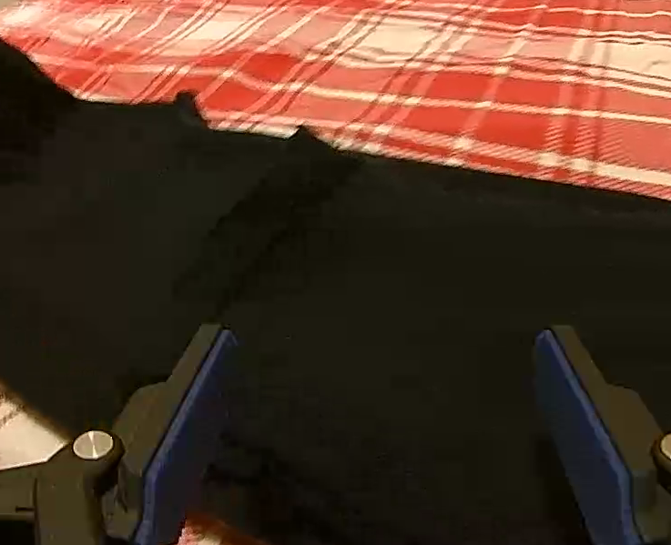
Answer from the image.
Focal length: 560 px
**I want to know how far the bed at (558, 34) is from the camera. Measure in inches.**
That's 12.5in.

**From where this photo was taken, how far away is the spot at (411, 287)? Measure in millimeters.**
I'd say 175mm.

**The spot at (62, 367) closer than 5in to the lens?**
no

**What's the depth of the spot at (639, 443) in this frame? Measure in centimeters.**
Looks like 7.5cm.

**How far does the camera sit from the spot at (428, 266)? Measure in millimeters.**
The camera is 179mm from the spot at (428, 266).

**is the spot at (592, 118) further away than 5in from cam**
yes

